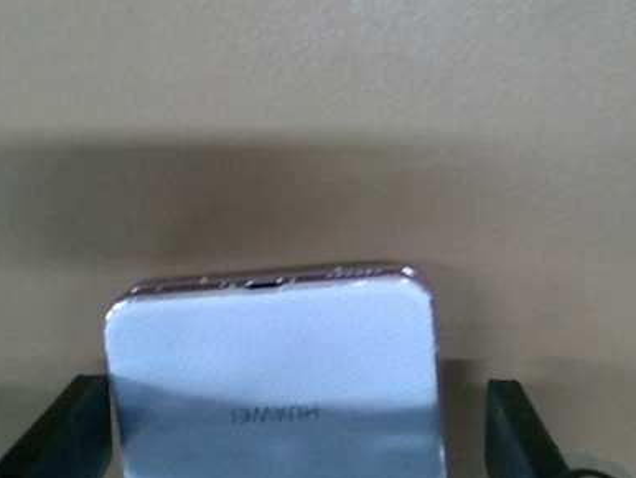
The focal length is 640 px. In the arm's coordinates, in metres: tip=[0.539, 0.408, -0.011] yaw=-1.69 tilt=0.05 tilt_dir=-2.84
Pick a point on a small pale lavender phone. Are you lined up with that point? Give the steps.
Small pale lavender phone: pixel (277, 411)
Where the gripper would land: (299, 393)
Gap right in the image ≈ -0.003 m
Gap up in the image ≈ 0.010 m (as if seen from straight overhead; perspective puts the point's pixel below the landing spot)
Image right, in the arm's axes = (cos(yaw), sin(yaw)) = (cos(-1.69), sin(-1.69)) = (-0.119, -0.993)
Image up, in the arm's axes = (-sin(yaw), cos(yaw)) = (0.993, -0.119)
Move = gap right * image right + gap up * image up = -0.003 * (-0.119, -0.993) + 0.010 * (0.993, -0.119) = (0.010, 0.002) m
New position = tip + move = (0.539, 0.408) + (0.010, 0.002) = (0.549, 0.410) m
Length of the move = sqrt(0.010^2 + 0.002^2) = 0.010 m
Lined up (within 0.02 m)? 0.010 < 0.02, so yes
